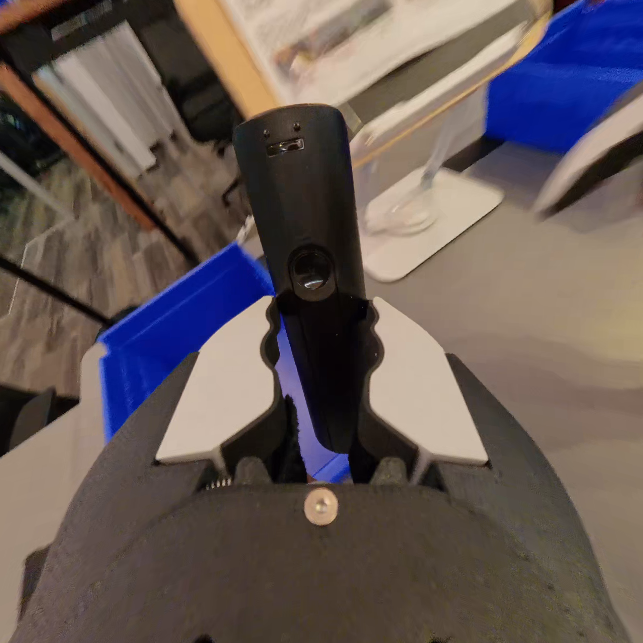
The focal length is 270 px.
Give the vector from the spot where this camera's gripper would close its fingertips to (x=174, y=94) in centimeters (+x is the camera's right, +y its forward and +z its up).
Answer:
(-91.6, 153.5, 140.3)

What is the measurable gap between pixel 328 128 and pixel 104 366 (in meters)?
0.35

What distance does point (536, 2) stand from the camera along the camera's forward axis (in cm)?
28.7

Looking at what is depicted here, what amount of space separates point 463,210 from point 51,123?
8.343 feet

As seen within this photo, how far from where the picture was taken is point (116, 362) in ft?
1.08

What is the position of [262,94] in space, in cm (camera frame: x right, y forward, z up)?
(-5.6, 25.3, 21.2)

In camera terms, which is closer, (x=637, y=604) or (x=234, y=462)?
(x=234, y=462)

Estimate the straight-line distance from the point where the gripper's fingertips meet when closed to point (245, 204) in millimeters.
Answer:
2294

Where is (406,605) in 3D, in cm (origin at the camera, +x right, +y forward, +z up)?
(1.2, 3.9, -4.1)

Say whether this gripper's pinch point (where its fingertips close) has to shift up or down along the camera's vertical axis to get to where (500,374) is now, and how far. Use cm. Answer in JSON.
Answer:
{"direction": "down", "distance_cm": 6.5}

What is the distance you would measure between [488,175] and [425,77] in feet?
0.78

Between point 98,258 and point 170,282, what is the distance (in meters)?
1.11

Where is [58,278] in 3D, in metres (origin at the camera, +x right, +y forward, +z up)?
(-2.348, 2.408, 0.381)

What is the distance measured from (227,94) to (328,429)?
2.42 metres

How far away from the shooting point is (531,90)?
38.5cm

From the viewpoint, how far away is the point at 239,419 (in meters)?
0.07

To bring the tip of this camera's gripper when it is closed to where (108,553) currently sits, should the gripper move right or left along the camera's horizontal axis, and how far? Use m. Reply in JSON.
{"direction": "left", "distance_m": 0.037}

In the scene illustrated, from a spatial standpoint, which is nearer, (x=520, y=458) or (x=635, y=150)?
(x=520, y=458)

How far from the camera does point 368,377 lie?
83 mm

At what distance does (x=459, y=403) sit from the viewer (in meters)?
0.07

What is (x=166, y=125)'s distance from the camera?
3335 millimetres

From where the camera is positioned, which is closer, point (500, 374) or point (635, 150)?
point (635, 150)

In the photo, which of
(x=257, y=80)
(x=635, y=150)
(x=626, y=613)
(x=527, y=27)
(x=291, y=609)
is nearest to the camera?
(x=291, y=609)

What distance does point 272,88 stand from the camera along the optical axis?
253 millimetres

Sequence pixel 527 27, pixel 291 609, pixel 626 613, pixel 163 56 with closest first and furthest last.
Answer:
1. pixel 291 609
2. pixel 626 613
3. pixel 527 27
4. pixel 163 56

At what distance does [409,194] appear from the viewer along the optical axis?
0.45 meters
